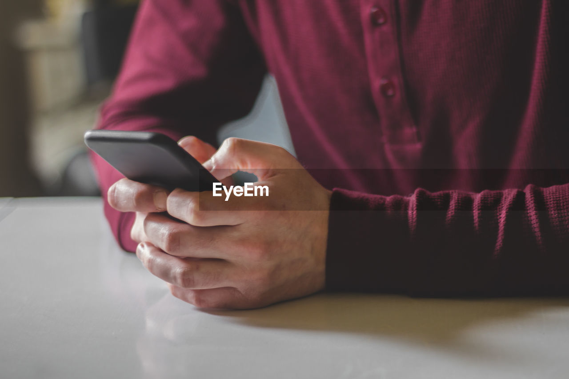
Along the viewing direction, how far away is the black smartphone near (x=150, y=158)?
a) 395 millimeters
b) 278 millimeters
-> a) 395 millimeters
